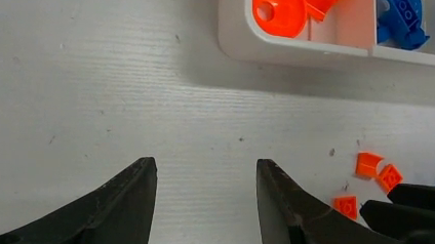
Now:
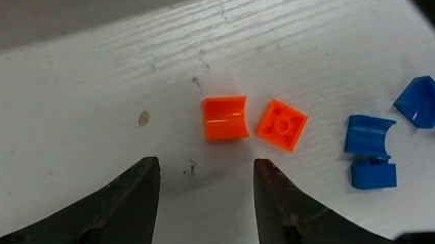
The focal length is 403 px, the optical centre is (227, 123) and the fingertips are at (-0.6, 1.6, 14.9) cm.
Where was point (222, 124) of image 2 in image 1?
[366, 167]
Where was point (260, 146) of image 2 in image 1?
[377, 185]
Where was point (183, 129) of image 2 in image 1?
[346, 164]
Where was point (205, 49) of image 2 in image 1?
[365, 127]
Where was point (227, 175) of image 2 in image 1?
[362, 195]
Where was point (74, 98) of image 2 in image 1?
[304, 130]
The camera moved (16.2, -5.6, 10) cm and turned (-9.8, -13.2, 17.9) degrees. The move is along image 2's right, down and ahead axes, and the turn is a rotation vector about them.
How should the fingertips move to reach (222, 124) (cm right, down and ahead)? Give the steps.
Match in image 1: (366, 167)
Lens distortion: small
Corrected for the turn = (366, 167) rotated by (9.8, 13.2, -17.9) degrees = (478, 34)
Shift in x = 478 - 222 = 256 px
Pixels from centre = 478 - 227 = 251 px
Depth = (focal length * move right - pixels from centre * move ahead) / shift = (403 * 16.2 - 251 * 10) / 256 = (6528.6 - 2510) / 256 = 4018.6 / 256 = 15.7 cm
Right of the camera = (x - centre x) * depth / focal length = (222 - 227) * 15.7 / 403 = -0.2 cm
Down from the camera = (y - centre y) * depth / focal length = (124 - 123) * 15.7 / 403 = 0.0 cm
From the fingertips = (right, down, depth) - fingertips = (-0.2, 0.0, 15.7) - (-0.6, 1.6, 14.9) = (0.4, -1.6, 0.8) cm
Between the fingers? no
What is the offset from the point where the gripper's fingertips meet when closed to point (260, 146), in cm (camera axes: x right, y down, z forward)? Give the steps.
Match in image 1: (377, 185)
Lens distortion: small
Corrected for the turn = (377, 185) rotated by (9.8, 13.2, -17.9) degrees = (496, 49)
Shift in x = 496 - 260 = 236 px
Pixels from centre = 496 - 227 = 269 px
Depth = (focal length * move right - pixels from centre * move ahead) / shift = (403 * 16.2 - 269 * 10) / 236 = (6528.6 - 2690) / 236 = 3838.6 / 236 = 16.3 cm
Right of the camera = (x - centre x) * depth / focal length = (260 - 227) * 16.3 / 403 = 1.3 cm
Down from the camera = (y - centre y) * depth / focal length = (146 - 123) * 16.3 / 403 = 0.9 cm
From the fingertips = (right, down, depth) - fingertips = (1.3, 0.9, 16.3) - (-0.6, 1.6, 14.9) = (1.9, -0.7, 1.4) cm
Between the fingers? maybe
